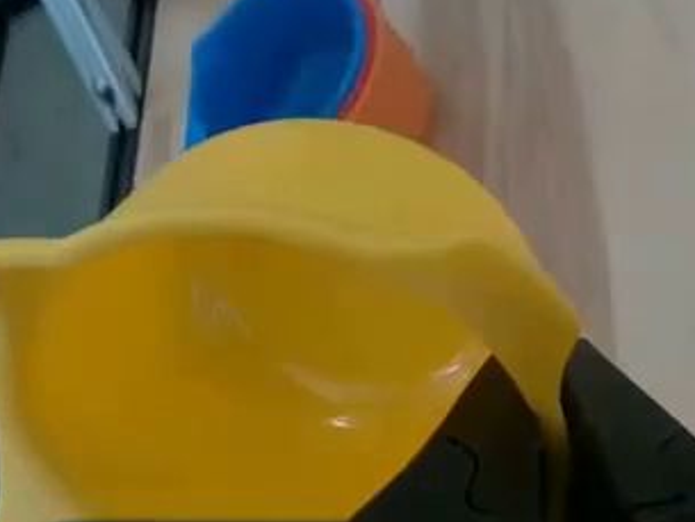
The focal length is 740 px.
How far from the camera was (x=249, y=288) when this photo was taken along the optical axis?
0.122 m

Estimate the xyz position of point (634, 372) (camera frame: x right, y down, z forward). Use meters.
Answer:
(0.091, 0.035, 0.224)

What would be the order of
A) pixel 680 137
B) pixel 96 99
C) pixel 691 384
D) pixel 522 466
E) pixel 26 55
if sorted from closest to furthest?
1. pixel 522 466
2. pixel 691 384
3. pixel 680 137
4. pixel 96 99
5. pixel 26 55

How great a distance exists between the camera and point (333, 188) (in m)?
0.093

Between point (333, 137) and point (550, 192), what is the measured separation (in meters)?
0.173

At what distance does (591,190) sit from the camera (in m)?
0.249

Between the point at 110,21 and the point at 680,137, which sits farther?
the point at 110,21

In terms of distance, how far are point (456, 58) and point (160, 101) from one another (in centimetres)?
16.5

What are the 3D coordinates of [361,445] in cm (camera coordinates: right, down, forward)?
(0.3, 3.0, 12.3)

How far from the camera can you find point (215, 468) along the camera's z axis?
0.391 ft

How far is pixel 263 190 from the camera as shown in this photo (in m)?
0.094

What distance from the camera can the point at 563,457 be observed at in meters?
0.076

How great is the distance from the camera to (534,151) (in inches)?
10.48

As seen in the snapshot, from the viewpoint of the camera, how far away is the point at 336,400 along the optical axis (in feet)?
0.415

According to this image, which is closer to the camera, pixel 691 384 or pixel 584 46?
pixel 691 384

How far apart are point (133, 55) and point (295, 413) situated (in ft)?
1.083

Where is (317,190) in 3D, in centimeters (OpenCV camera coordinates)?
(-0.3, -0.9, 9.2)

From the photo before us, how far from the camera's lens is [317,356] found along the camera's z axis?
126 mm

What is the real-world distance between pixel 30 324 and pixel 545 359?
69 millimetres

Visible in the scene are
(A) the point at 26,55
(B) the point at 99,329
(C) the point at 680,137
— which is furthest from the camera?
(A) the point at 26,55

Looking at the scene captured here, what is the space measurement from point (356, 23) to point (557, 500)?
0.697ft

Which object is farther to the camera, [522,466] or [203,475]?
[203,475]

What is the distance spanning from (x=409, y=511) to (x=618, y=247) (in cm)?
19.9
